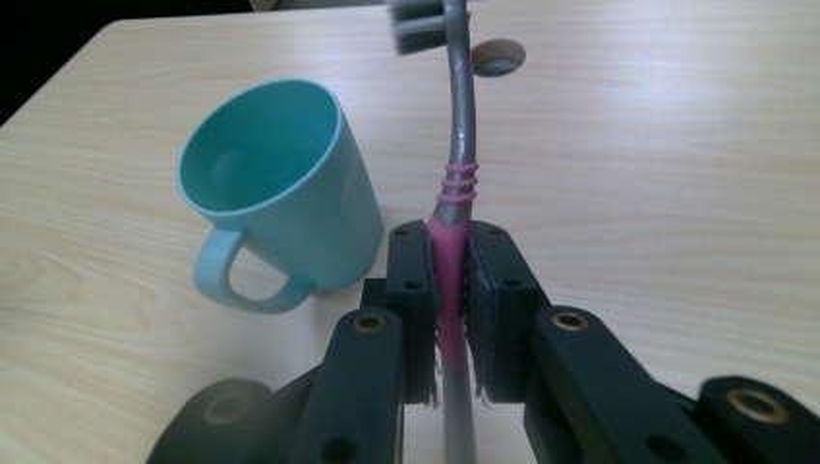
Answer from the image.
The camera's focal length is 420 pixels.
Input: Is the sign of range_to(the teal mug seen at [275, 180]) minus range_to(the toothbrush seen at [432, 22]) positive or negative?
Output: positive
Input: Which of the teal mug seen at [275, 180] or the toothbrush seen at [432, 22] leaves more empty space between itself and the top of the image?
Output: the teal mug
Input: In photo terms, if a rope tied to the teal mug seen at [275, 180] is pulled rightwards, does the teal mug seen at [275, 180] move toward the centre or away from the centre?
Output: toward the centre
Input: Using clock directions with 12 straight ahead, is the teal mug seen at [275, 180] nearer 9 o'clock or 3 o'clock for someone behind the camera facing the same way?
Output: 9 o'clock
